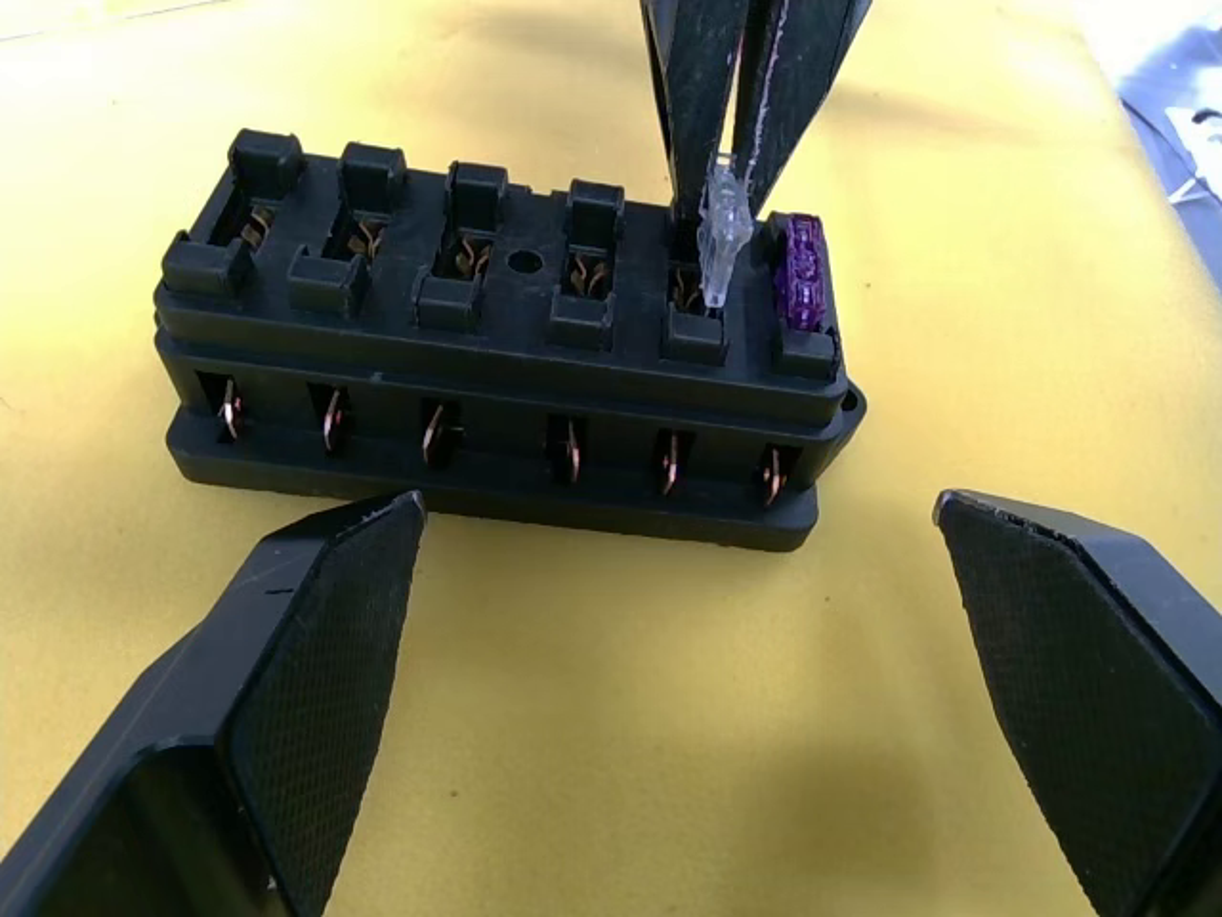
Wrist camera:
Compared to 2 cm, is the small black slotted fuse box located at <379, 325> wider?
Yes.
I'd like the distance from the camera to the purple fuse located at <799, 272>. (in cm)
9.8 cm.
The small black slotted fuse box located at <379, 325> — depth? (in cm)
9.3 cm.
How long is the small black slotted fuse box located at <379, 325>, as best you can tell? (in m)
0.088 m.
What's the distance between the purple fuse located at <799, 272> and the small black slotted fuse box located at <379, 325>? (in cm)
5.5 cm.
